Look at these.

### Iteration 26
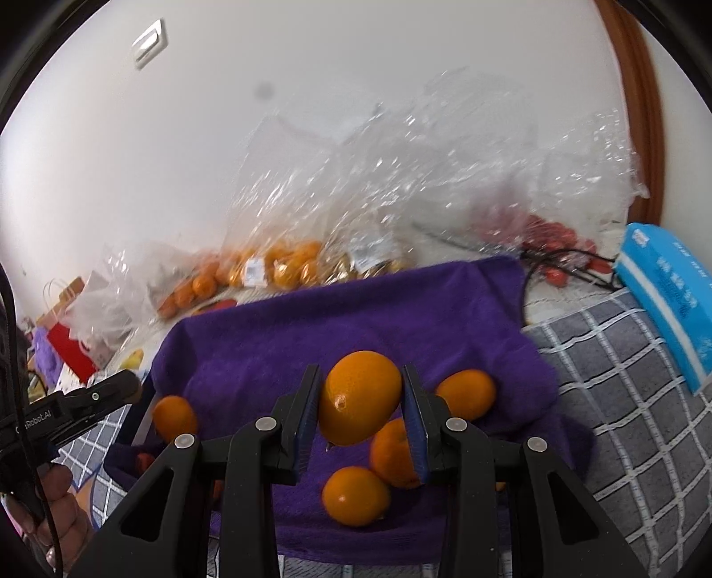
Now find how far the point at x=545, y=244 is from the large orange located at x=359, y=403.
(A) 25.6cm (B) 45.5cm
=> (A)
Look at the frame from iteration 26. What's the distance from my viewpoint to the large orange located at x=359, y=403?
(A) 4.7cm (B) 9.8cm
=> (B)

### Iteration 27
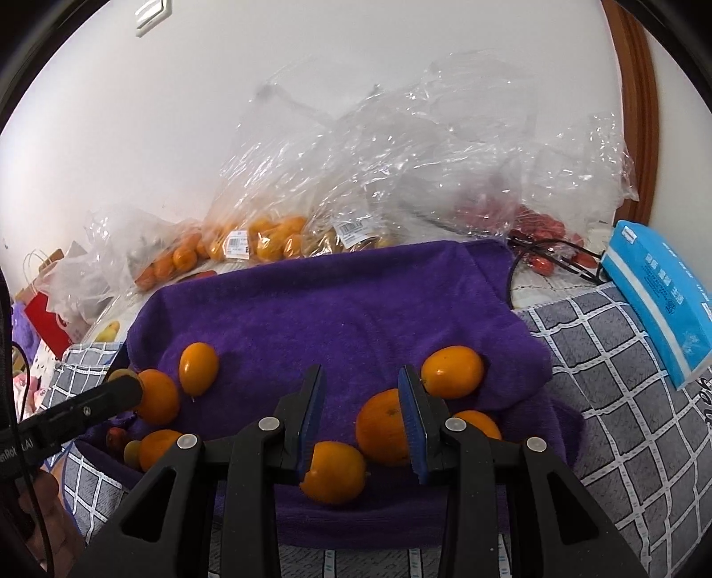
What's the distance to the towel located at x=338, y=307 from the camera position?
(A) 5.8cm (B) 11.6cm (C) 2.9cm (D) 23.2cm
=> (D)
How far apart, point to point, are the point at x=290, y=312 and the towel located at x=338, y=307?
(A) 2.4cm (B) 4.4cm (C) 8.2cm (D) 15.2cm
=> (B)
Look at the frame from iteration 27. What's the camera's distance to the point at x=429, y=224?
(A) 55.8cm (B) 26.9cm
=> (B)
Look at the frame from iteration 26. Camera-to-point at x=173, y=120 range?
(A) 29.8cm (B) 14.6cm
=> (A)
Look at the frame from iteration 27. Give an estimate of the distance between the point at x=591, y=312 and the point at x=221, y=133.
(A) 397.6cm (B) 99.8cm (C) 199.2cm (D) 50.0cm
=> (D)
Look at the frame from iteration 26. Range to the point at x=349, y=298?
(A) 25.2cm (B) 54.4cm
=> (A)
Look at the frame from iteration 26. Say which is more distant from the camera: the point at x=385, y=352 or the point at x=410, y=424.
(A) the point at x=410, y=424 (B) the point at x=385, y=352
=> (B)
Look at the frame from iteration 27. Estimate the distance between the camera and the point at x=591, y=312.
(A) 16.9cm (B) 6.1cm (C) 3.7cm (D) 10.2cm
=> (A)
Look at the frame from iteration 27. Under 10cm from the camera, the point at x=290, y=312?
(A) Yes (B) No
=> (B)
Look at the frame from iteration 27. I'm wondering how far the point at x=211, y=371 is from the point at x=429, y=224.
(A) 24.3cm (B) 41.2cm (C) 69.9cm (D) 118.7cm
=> (A)
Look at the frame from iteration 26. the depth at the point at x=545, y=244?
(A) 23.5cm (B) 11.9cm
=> (A)
